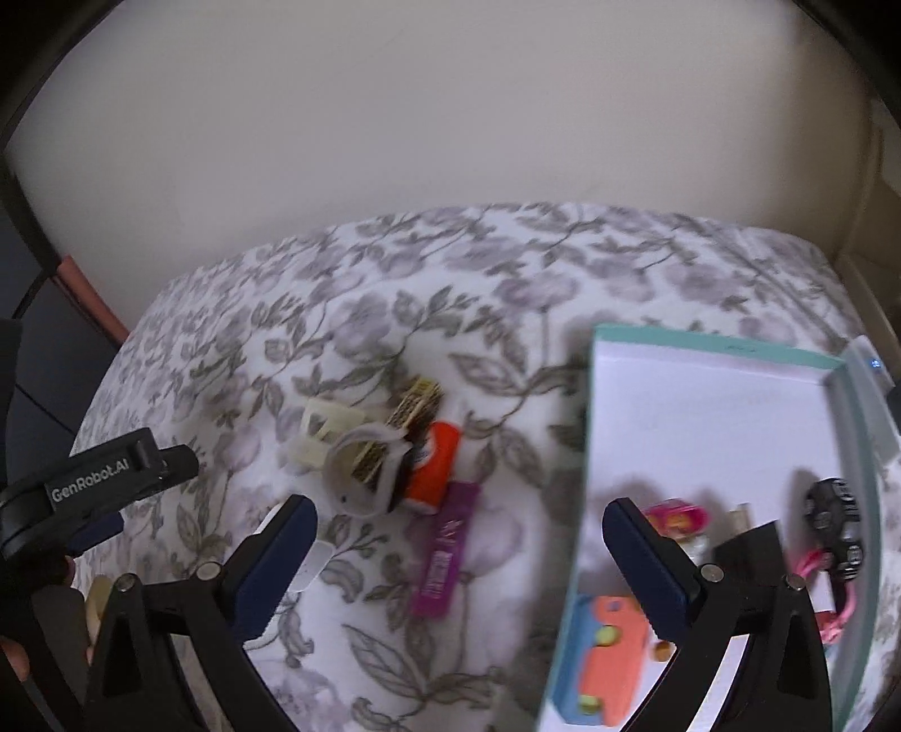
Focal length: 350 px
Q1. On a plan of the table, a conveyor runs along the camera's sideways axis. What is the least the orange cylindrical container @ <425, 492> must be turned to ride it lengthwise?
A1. 75 degrees.

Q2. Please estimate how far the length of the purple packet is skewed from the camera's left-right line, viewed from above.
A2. 74 degrees.

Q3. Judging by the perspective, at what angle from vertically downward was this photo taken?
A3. 39 degrees.

